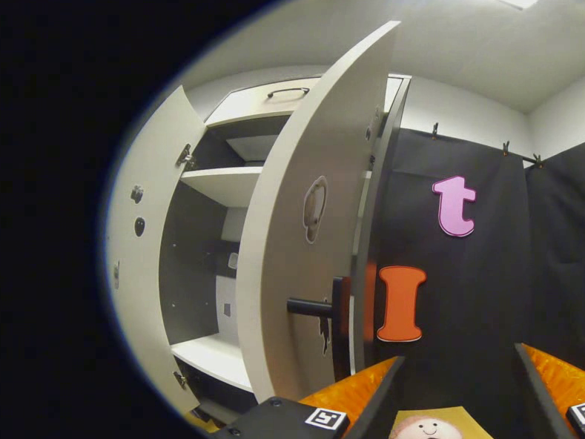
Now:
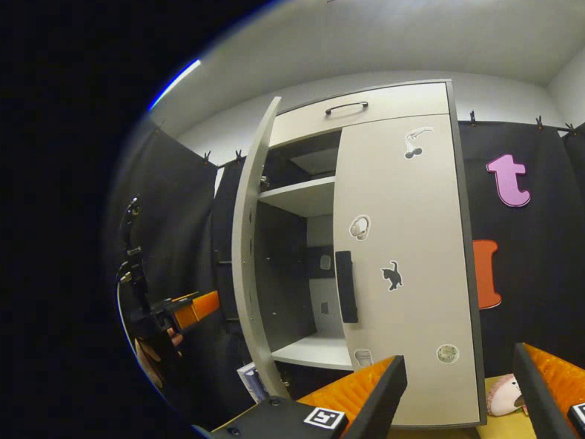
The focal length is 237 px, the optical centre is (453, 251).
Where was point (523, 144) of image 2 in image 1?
[481, 169]
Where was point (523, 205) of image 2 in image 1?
[464, 236]
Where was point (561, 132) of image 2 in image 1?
[526, 162]
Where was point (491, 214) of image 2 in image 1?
[426, 240]
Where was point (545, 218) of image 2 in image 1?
[485, 253]
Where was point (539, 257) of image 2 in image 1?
[469, 295]
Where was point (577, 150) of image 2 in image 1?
[537, 185]
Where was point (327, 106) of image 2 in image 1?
[273, 88]
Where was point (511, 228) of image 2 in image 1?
[446, 259]
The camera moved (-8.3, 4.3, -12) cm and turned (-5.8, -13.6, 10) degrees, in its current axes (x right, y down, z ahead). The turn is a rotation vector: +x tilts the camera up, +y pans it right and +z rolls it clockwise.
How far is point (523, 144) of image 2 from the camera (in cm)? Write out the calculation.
Match in image 1: (481, 169)
Lens distortion: too large to triangulate
Depth ≈ 112.3 cm
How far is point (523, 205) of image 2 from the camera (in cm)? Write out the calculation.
Match in image 1: (464, 236)
Lens distortion: too large to triangulate
Depth ≈ 110.8 cm
